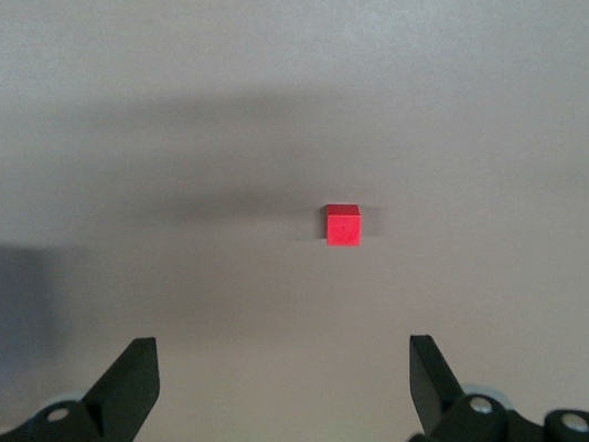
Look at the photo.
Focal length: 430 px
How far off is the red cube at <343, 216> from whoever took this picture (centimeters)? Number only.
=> 45.2
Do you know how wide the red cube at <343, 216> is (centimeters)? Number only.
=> 3.5
